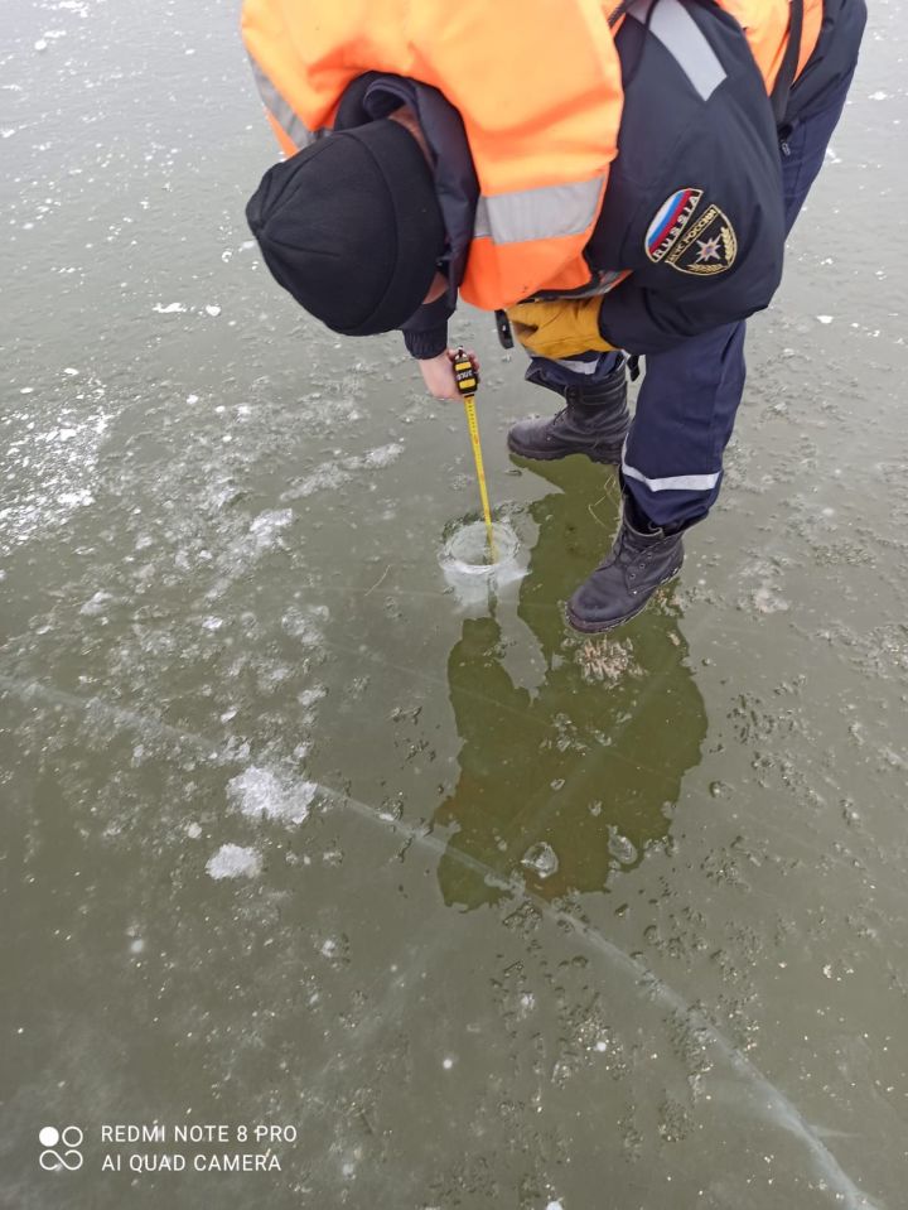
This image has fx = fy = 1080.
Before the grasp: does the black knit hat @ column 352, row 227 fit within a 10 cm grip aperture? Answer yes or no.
No.

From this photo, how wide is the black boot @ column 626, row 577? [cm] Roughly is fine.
10 cm.

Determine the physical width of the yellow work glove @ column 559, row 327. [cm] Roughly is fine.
10 cm.

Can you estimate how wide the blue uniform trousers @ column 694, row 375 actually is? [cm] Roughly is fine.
34 cm.

